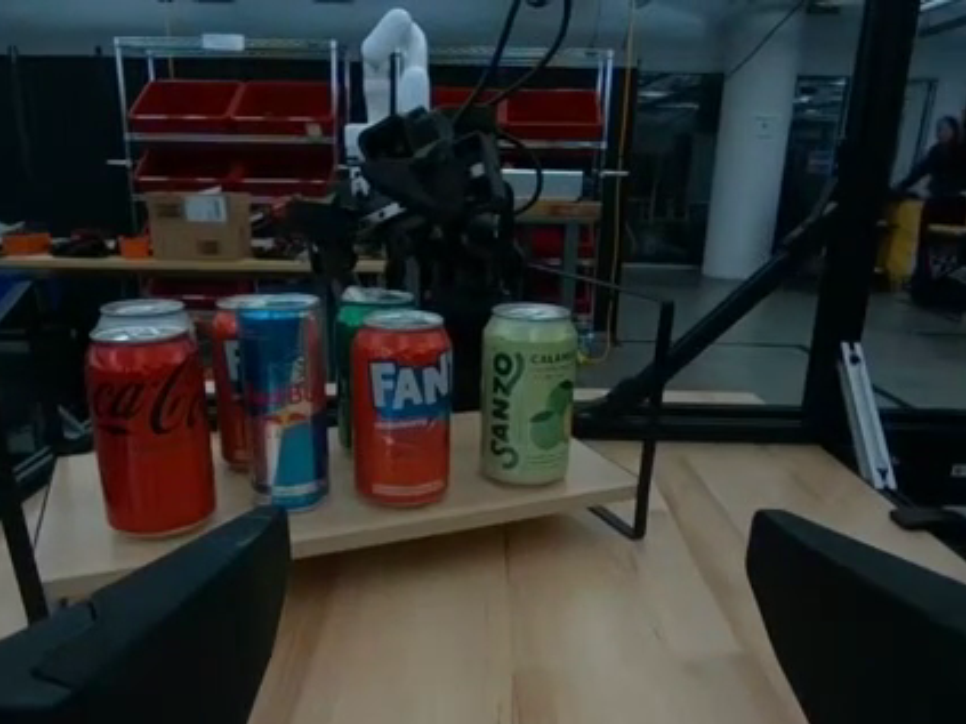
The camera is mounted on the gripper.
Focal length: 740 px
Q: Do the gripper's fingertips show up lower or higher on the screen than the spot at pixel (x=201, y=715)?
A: higher
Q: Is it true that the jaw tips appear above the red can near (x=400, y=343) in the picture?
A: no
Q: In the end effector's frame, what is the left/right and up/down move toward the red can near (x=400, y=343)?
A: left 0.048 meters / down 0.059 meters
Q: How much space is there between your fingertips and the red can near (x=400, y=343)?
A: 0.361 meters
